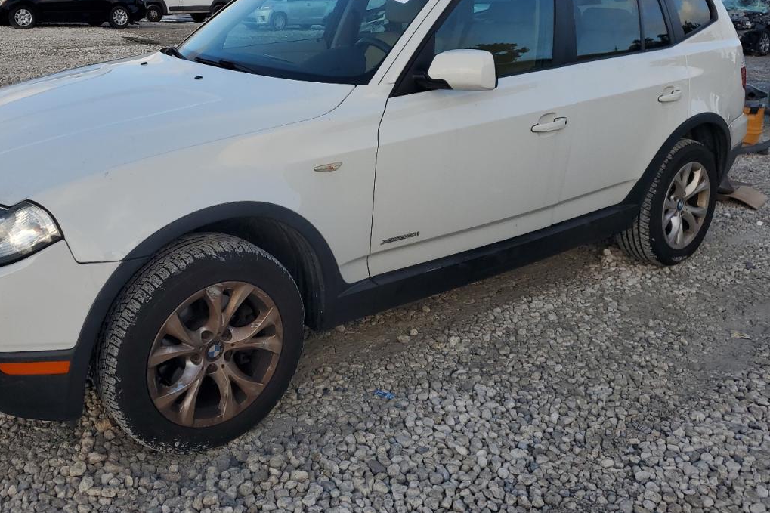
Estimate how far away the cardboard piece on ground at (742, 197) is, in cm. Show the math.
Edge pixels: (719, 187), (765, 202)
Actual span ≈ 37.1 cm
Span in the image = √((765 - 719)² + (202 - 187)²) = 48 px
Focal length ≈ 790 px
Distance from the camera = focal length × actual span / span in the image = 790 × 37.1 / 48 = 610.6 cm
